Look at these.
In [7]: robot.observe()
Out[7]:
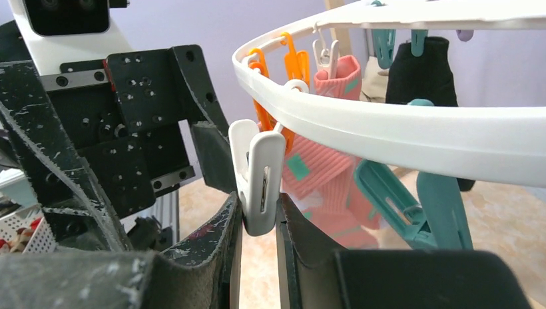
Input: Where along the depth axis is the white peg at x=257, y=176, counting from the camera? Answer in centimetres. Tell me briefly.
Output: Depth: 11.4 centimetres.
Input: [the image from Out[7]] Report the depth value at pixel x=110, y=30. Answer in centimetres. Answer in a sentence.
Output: It's 18.9 centimetres away.
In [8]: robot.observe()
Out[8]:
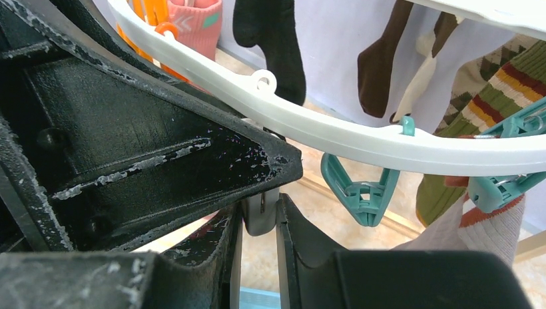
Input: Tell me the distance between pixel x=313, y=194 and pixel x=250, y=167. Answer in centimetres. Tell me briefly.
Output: Close to 48.6 centimetres.
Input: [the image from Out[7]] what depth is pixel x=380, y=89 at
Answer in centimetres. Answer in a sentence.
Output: That's 78.9 centimetres.
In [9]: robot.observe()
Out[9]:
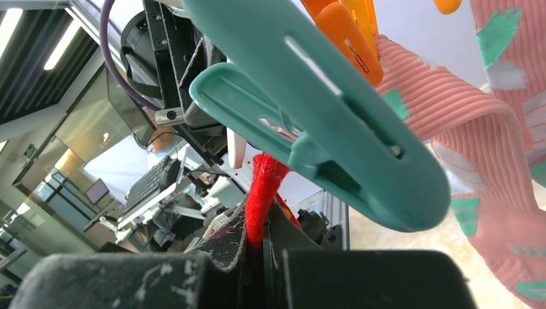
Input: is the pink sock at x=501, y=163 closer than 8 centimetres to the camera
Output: no
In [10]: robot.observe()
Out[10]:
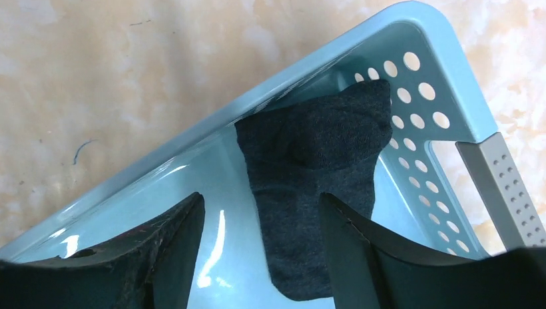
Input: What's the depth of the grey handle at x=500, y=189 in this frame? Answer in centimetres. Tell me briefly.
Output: About 12.0 centimetres from the camera.
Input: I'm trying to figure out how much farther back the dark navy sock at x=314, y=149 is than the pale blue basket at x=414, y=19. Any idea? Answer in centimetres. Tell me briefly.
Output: Roughly 3.6 centimetres.
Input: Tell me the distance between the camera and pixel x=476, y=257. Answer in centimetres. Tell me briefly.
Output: Somewhere near 16.8 centimetres.
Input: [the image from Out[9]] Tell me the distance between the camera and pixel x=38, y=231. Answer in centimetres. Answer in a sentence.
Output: Pixel x=38, y=231 sits about 452.9 centimetres away.
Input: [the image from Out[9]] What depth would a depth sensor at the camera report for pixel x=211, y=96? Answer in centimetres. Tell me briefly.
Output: Approximately 7.9 centimetres.
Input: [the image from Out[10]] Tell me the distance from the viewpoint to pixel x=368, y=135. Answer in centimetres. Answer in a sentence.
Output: I'd estimate 14.2 centimetres.
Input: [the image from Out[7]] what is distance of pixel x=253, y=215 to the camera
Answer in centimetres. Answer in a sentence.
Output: The depth is 10.8 centimetres.
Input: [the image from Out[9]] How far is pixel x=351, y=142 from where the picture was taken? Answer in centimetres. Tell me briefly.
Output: 6.1 centimetres from the camera.
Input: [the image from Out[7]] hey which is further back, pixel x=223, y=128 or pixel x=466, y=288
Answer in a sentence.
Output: The more distant is pixel x=223, y=128.
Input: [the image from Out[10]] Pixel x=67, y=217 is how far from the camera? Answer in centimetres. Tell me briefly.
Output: 10.0 centimetres, roughly.
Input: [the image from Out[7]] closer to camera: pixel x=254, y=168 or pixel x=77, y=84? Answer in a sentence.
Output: Pixel x=254, y=168 is closest.
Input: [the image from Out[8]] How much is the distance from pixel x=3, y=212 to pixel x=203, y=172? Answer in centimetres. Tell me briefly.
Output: Roughly 5.4 centimetres.
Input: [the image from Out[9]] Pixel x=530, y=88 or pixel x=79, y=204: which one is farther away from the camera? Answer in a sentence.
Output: I think pixel x=79, y=204.
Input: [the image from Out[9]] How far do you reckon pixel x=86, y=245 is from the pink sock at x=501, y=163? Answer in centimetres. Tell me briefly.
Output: Approximately 563.3 centimetres.
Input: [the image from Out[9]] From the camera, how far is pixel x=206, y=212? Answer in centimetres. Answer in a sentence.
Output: The camera is 162.8 centimetres from pixel x=206, y=212.
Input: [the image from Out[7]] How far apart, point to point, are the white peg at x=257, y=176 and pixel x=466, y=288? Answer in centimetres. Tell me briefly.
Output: 8.7 centimetres
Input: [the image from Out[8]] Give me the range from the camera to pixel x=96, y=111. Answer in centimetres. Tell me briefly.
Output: About 8.1 centimetres.
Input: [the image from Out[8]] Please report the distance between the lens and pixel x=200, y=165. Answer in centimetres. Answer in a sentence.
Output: It's about 9.6 centimetres away.
